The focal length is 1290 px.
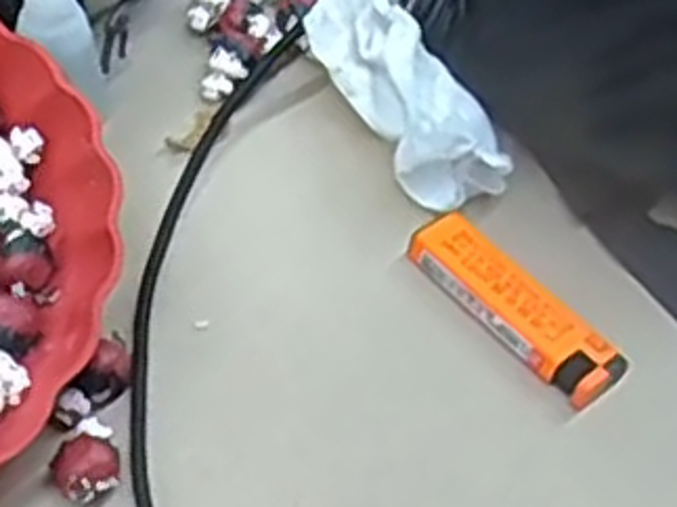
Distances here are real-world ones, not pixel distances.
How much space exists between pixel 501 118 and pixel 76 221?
0.534 ft

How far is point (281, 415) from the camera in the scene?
417mm

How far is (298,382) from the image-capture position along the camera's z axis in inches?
16.79

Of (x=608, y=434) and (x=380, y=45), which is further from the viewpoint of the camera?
(x=380, y=45)

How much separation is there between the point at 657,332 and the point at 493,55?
11.6cm

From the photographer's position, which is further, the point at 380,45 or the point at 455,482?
the point at 380,45

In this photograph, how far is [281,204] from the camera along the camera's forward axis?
1.544 ft

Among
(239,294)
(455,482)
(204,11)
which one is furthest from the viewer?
(204,11)

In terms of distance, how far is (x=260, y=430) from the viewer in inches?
16.23

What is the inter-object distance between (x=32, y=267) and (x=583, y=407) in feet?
0.610

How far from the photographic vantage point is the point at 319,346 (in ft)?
1.431

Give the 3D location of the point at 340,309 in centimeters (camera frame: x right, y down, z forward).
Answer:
(0.0, 1.9, 44.7)

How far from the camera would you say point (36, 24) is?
1.472ft

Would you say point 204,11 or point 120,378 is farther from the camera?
point 204,11

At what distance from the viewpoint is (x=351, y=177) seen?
0.482 metres

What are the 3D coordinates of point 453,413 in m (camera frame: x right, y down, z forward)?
(0.037, 0.052, 0.421)

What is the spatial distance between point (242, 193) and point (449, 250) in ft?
0.262

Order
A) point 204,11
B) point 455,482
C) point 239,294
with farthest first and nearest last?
point 204,11, point 239,294, point 455,482

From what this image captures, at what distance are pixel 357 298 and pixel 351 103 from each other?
8.5 cm

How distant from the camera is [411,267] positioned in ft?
1.488

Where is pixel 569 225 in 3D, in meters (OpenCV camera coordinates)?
(0.083, -0.010, 0.473)

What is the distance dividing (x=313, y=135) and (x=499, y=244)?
84 millimetres

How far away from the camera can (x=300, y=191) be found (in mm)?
475
